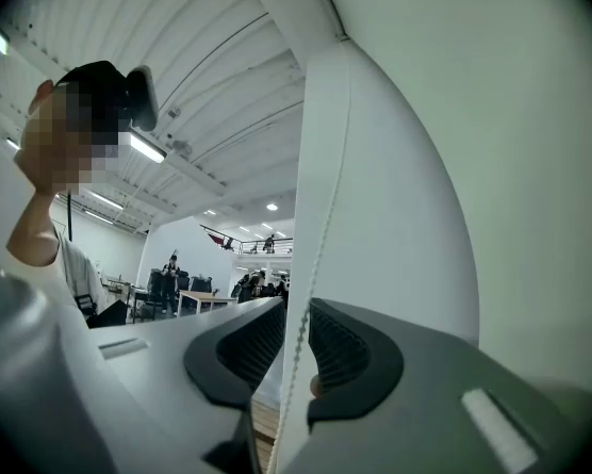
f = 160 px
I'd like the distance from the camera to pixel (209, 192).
About 2.30 meters.
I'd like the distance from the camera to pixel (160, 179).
About 2.01 meters.
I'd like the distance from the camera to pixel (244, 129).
About 1.29 meters.
